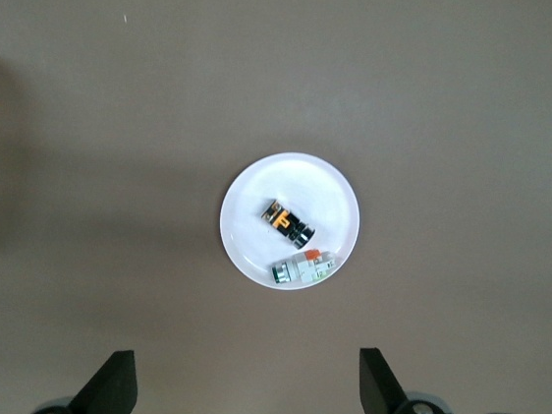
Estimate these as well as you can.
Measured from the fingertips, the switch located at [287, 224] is 31.8 centimeters away.
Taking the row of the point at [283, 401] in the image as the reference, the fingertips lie above it.
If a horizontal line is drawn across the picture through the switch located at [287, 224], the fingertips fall below it.
